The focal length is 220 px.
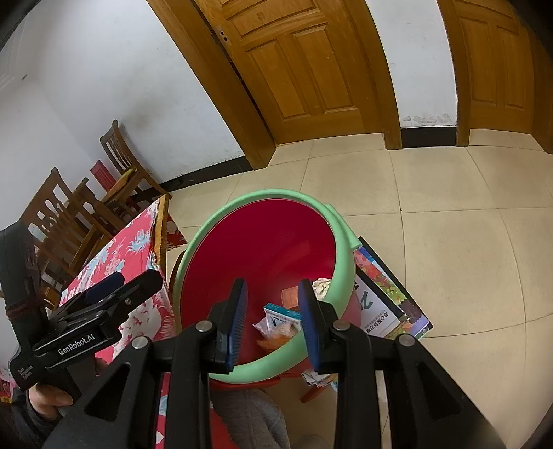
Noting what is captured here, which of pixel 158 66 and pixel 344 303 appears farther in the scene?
pixel 158 66

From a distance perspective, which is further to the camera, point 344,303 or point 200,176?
point 200,176

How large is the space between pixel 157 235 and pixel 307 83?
125.1cm

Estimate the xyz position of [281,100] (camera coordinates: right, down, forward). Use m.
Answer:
(0.034, -0.825, 1.277)

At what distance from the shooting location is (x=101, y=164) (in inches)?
66.65

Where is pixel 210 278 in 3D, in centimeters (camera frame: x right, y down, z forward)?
(-10.9, 8.9, 33.9)

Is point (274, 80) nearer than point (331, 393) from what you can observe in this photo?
No

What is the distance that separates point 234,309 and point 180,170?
1871mm

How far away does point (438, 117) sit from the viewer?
0.80 m

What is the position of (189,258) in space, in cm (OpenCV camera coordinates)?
(-13.2, 5.1, 31.2)

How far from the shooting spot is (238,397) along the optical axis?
22.4 cm

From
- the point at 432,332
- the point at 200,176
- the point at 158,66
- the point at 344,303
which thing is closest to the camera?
the point at 344,303

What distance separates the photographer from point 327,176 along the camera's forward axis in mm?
1133

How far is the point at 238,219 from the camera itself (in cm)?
33.4

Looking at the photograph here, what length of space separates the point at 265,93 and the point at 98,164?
187.4 cm

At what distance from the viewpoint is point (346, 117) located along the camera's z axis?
1.22 m

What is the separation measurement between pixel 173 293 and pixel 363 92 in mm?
1344

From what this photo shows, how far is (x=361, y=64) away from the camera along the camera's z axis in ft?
2.97

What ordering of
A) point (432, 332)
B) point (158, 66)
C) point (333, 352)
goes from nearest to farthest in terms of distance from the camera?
1. point (333, 352)
2. point (432, 332)
3. point (158, 66)

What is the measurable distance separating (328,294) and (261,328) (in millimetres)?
278

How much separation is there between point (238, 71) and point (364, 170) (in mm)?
1046

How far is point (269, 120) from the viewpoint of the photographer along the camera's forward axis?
1420mm

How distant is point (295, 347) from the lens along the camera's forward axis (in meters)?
0.15
